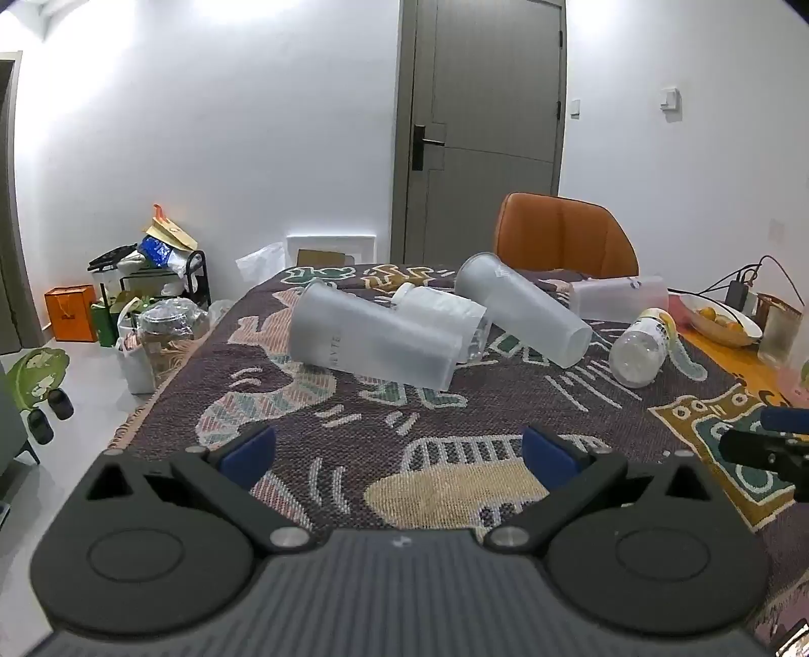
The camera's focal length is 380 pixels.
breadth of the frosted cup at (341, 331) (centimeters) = 6
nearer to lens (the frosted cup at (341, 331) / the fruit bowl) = frosted cup
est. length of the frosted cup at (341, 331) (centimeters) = 14
